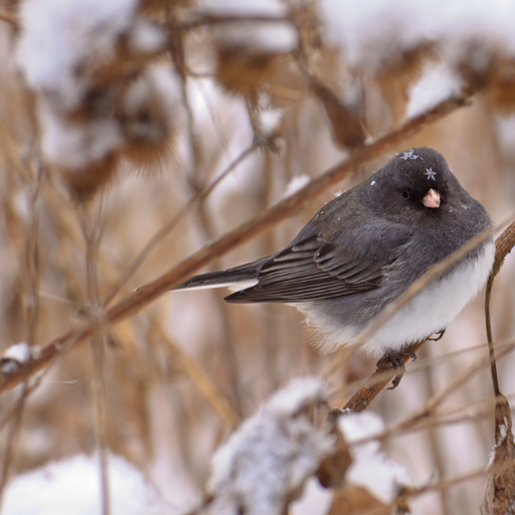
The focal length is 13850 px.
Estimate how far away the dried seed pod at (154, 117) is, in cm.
496.9
